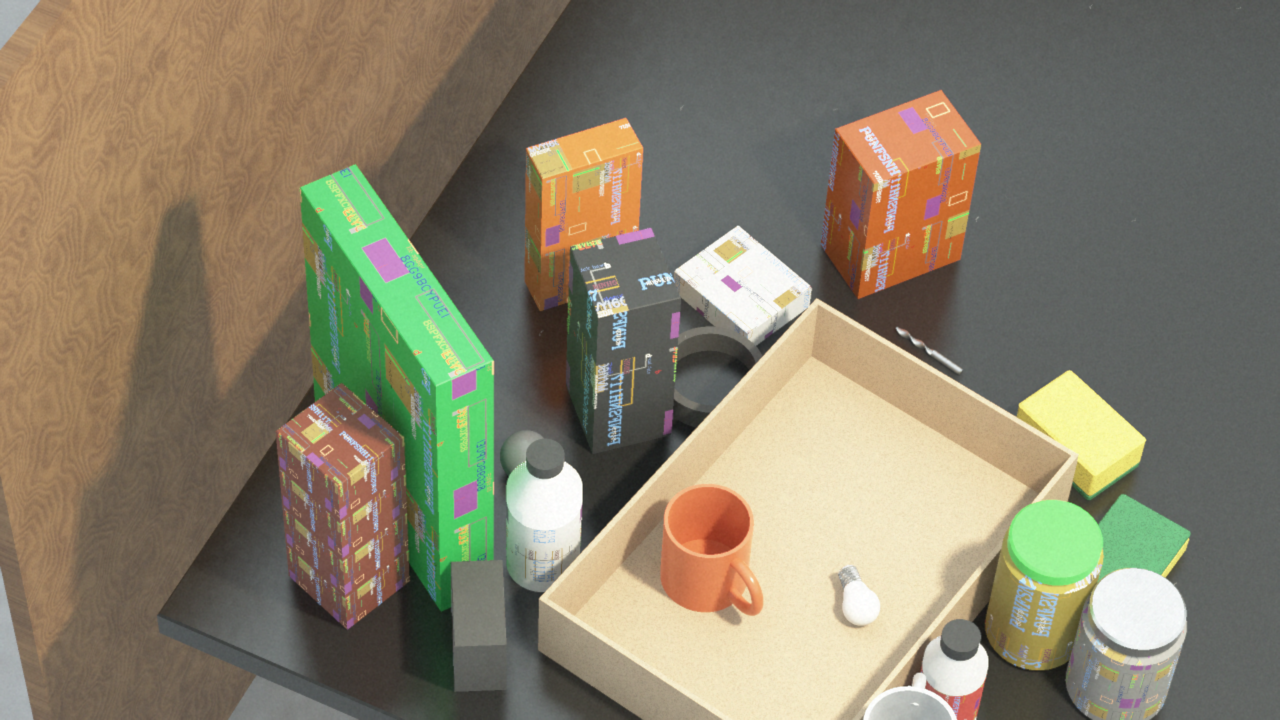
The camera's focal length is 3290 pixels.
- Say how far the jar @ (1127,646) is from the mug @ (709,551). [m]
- 0.36 meters
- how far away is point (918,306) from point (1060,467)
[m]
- 0.23 meters
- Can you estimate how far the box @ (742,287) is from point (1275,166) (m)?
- 0.52 meters
